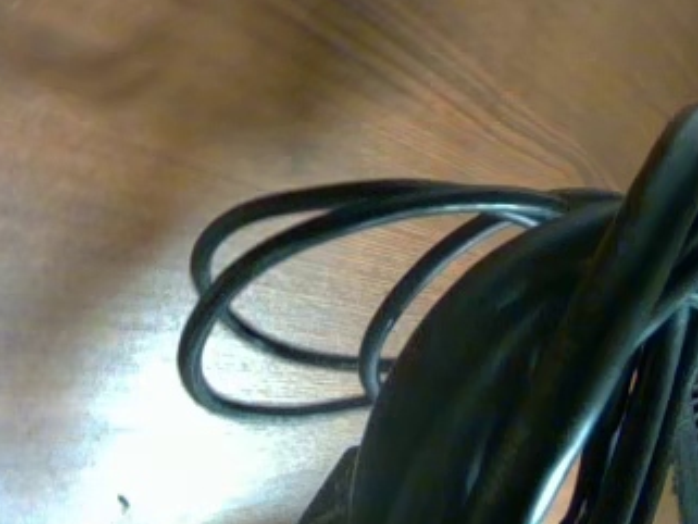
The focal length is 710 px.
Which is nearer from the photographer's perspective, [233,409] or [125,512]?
[125,512]

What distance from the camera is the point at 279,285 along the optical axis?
0.34 m

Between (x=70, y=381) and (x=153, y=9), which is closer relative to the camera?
(x=153, y=9)

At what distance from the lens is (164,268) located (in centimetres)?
29.2

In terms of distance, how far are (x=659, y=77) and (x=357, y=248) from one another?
1.121 feet

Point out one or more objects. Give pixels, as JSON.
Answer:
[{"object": "gathered cords", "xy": [572, 366]}]

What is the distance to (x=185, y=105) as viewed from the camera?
27.5 centimetres

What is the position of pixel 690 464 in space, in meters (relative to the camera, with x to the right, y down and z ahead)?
(0.121, 0.072, 0.240)

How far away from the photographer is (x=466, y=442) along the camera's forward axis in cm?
7.7

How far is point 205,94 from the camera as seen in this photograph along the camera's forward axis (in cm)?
27.9

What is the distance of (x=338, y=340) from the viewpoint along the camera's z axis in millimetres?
380

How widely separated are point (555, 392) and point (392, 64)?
0.29 m

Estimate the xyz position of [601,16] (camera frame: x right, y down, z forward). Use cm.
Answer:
(17.2, -16.8, 45.8)

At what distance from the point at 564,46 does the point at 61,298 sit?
1.089ft

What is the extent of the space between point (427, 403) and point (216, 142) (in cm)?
22.7

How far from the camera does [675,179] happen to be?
0.258 ft

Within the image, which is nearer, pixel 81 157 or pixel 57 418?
pixel 81 157

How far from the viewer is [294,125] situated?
312mm
